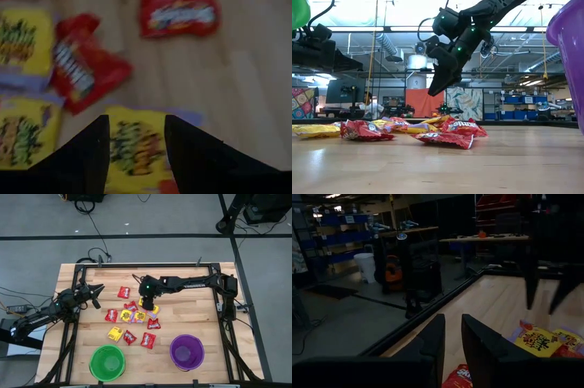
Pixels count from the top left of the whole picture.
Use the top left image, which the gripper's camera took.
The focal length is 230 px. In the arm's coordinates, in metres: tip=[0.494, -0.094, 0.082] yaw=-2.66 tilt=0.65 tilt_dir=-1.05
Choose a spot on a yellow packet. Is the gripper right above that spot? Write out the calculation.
Yellow packet: at (136, 147)
Spot straight below the gripper: (135, 134)
Offset right in the image ≈ 0.001 m
Offset up in the image ≈ -0.009 m
Image right, in the arm's axes = (cos(yaw), sin(yaw)) = (cos(-2.66), sin(-2.66)) = (-0.886, -0.463)
Image up, in the arm's axes = (-sin(yaw), cos(yaw)) = (0.463, -0.886)
Move = offset right · image right + offset up · image up = 0.001 · (-0.886, -0.463) + (-0.009) · (0.463, -0.886) = (-0.005, 0.008) m
New position = tip + move = (0.494, -0.094) + (-0.005, 0.008) = (0.489, -0.086) m
Distance to move = √((-0.005)² + 0.008²) = 0.009 m
Lined up (within 0.02 m)? 0.009 < 0.02, so yes
